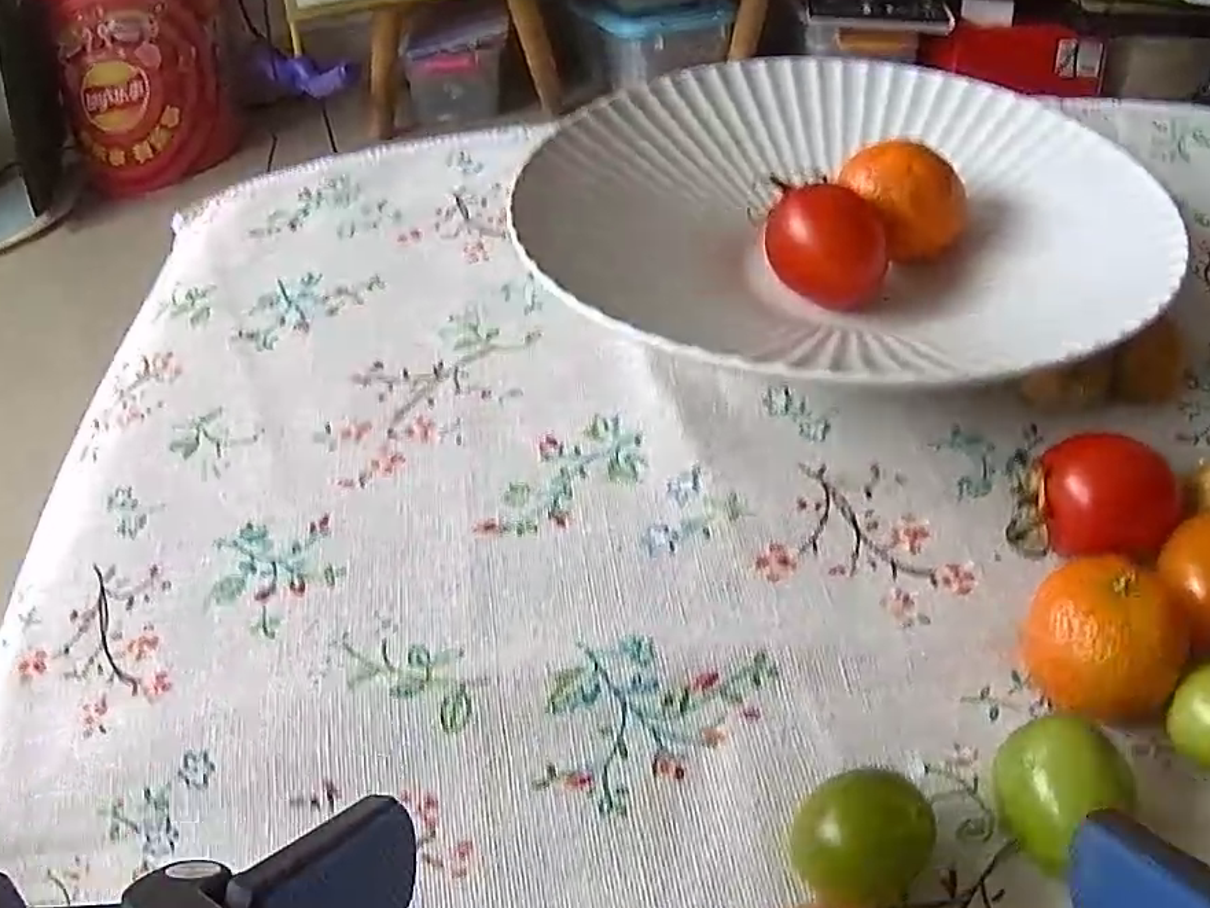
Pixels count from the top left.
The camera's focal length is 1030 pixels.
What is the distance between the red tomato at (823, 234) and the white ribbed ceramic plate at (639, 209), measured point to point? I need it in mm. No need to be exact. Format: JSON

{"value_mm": 69}

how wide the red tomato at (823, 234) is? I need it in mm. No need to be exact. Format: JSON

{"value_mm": 38}

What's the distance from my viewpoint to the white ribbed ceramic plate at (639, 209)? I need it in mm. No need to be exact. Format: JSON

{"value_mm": 318}

